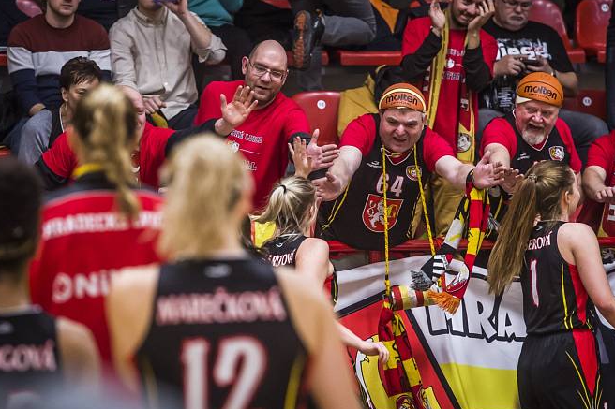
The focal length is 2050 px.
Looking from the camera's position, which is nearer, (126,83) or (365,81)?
(126,83)

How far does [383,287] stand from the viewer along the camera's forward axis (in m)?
11.8

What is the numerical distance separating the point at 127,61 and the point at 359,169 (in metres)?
2.14

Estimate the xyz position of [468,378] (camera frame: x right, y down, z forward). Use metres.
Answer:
(0.91, 0.99, 11.68)

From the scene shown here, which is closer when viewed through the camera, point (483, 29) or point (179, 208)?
point (179, 208)

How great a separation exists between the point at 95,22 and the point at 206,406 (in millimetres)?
9147

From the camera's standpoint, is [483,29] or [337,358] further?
[483,29]

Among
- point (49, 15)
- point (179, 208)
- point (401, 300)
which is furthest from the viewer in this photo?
point (49, 15)

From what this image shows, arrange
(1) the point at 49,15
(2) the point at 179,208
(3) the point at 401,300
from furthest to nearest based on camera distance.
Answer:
(1) the point at 49,15 > (3) the point at 401,300 > (2) the point at 179,208

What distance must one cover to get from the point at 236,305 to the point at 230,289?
1.7 inches

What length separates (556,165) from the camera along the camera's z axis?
9.83 metres

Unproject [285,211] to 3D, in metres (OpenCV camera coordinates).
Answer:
(-0.10, 0.03, 9.41)

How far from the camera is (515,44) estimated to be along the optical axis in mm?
15146

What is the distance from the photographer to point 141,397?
16.4 feet

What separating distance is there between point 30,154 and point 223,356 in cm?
721

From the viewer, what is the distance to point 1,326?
4.95 meters

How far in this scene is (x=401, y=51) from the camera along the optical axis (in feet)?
52.0

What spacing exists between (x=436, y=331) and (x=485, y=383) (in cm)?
40

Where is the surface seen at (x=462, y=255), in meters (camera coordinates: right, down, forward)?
(0.89, 0.29, 11.79)

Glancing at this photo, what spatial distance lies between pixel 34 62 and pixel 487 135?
3.04 meters

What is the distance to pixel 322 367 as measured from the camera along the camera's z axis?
5.11m

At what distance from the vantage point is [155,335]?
195 inches

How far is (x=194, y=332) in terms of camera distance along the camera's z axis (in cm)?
494
